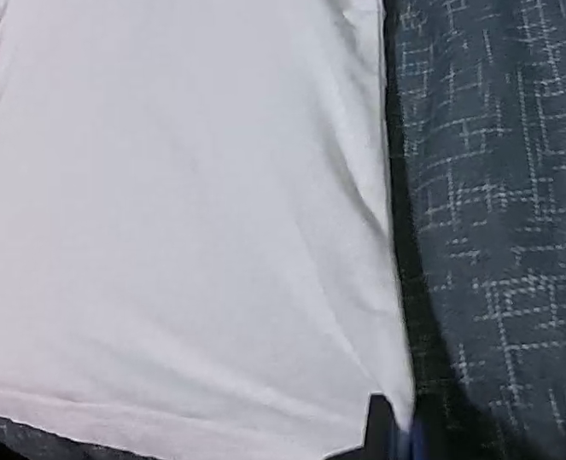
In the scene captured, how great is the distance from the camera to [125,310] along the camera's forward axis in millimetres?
198

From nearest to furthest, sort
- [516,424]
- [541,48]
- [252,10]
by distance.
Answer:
[516,424] → [541,48] → [252,10]

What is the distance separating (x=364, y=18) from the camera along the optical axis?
19.5 cm

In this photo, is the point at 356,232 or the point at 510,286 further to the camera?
the point at 356,232

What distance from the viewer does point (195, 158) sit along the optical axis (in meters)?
0.21

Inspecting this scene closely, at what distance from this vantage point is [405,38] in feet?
0.60

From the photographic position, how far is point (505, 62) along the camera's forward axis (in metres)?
0.15

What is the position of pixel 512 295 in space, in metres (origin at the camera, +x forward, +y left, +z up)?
(0.122, -0.057, -0.016)

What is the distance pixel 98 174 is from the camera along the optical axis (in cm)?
25.5

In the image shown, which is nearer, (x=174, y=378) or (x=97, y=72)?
(x=174, y=378)

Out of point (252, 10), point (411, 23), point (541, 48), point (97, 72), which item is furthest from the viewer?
point (97, 72)

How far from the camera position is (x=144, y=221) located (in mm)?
220

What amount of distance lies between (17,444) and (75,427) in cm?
9.9

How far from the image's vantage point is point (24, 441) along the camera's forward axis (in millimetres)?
256

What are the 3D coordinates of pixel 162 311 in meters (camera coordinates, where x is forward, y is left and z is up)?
(0.185, 0.044, -0.028)

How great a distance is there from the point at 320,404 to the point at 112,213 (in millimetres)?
145

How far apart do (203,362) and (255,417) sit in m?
0.03

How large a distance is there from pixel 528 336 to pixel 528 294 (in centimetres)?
1.1

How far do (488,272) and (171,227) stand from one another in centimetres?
12.4

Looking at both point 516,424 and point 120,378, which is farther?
point 120,378

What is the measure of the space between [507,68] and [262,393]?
125 millimetres

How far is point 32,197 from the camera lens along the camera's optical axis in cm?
29.3

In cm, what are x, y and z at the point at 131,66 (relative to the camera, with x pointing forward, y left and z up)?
(28.0, 8.8, 9.2)
